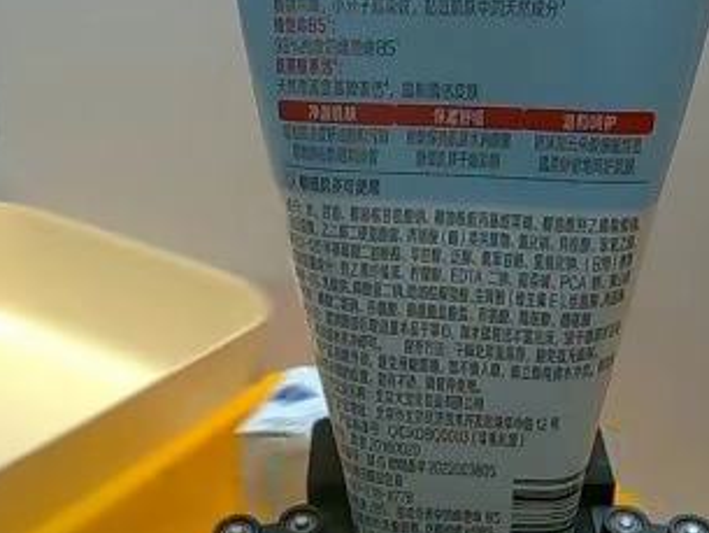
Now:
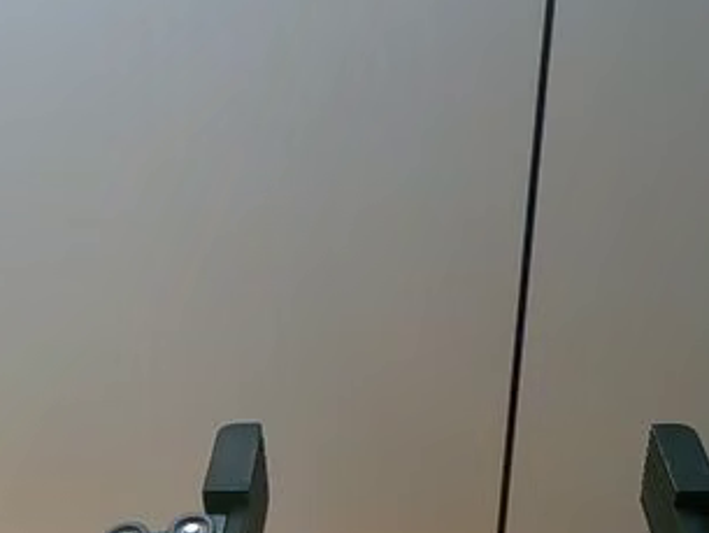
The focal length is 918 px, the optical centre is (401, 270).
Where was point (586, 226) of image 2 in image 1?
out of view
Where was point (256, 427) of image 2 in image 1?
moved
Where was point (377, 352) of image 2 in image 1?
out of view
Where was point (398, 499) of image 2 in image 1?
out of view
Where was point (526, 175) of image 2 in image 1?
out of view
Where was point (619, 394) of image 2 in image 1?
out of view
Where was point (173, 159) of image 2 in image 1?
out of view
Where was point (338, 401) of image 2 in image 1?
out of view
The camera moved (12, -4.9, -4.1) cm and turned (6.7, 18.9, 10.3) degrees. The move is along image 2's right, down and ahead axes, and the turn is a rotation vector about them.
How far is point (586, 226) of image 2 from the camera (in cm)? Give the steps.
Match in image 1: out of view, so can't triangulate
Depth ≈ 45.4 cm
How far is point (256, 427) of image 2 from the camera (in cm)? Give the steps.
Match in image 1: it moved, so can't triangulate
Depth ≈ 16.7 cm
